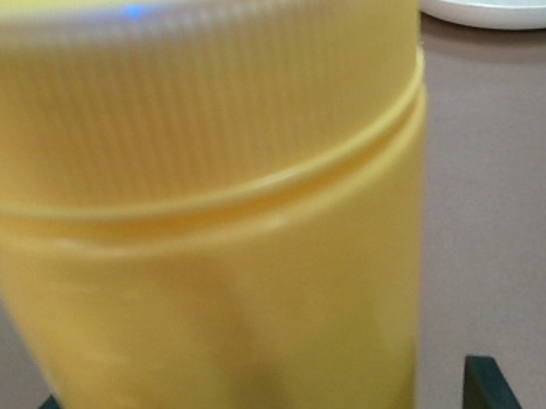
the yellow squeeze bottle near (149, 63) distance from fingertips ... 12.4cm
